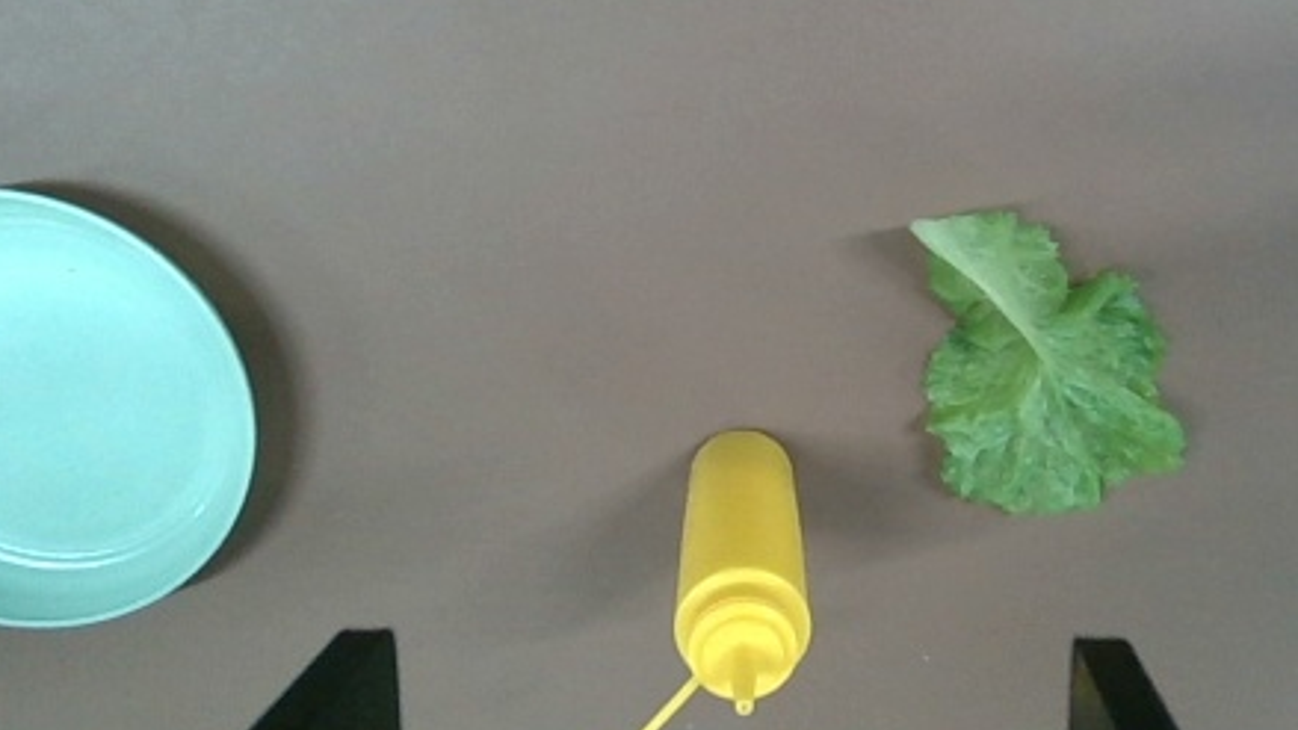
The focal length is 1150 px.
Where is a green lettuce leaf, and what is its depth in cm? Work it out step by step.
Location: (1039, 382)
Edges: (927, 370), (1163, 349)
Apparent size = sqrt((1163 - 927)**2 + (370 - 349)**2) = 237 px
Real size ~ 10.9 cm
Depth = focal length * real size / apparent size = 1150 * 10.9 / 237 = 52.9 cm
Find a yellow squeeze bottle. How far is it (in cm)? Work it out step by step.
Location: (743, 619)
Edges: (676, 611), (802, 652)
Apparent size = sqrt((802 - 676)**2 + (652 - 611)**2) = 133 px
Real size ~ 4.6 cm
Depth = focal length * real size / apparent size = 1150 * 4.6 / 133 = 39.8 cm
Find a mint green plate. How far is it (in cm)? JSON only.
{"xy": [60, 406], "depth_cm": 50.2}
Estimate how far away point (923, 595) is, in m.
0.55
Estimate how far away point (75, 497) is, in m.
0.51
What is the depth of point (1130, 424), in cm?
51.8
